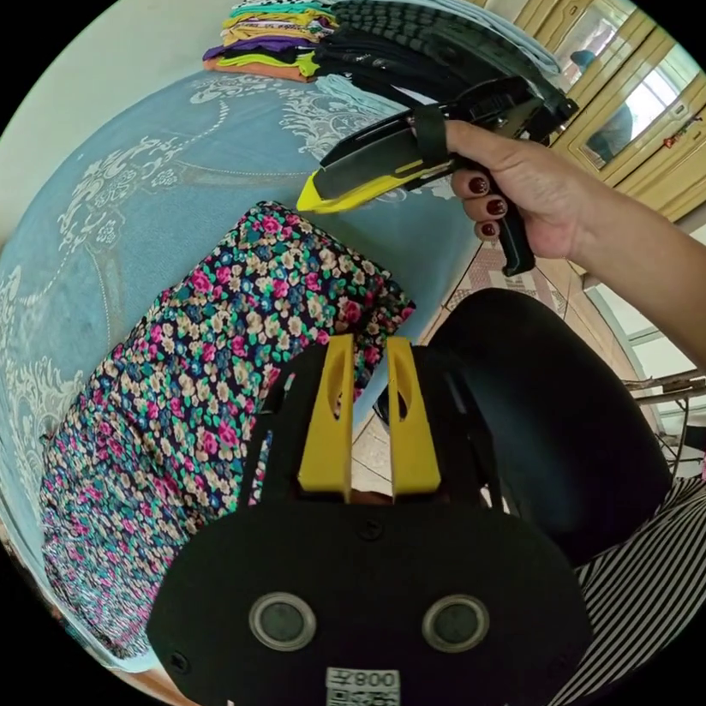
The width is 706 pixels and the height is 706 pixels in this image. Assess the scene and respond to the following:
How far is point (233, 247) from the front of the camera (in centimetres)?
21.4

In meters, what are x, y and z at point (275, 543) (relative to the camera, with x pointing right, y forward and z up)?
(-0.019, 0.045, -0.044)

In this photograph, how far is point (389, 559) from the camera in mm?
41

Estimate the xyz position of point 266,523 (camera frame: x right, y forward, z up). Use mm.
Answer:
(-22, 49, -42)

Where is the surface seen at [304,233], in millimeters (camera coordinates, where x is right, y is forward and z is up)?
(-51, 225, 120)

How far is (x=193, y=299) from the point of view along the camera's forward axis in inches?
7.99

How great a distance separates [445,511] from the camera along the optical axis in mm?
49

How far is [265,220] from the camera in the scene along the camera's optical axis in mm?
221

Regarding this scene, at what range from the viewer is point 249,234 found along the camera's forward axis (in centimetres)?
21.7

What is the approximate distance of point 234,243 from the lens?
21.5 cm

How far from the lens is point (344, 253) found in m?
0.231

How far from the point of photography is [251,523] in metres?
0.049
